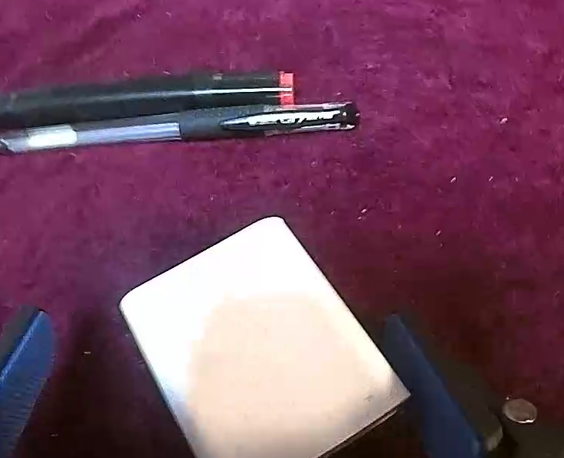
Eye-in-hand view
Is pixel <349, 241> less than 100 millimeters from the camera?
no
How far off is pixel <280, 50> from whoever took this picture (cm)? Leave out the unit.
19.3
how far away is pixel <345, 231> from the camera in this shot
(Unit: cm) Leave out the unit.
14.5
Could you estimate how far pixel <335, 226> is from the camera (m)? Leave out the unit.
0.147
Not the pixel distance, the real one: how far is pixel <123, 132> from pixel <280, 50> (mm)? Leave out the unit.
77
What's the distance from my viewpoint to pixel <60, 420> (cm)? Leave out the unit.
11.7
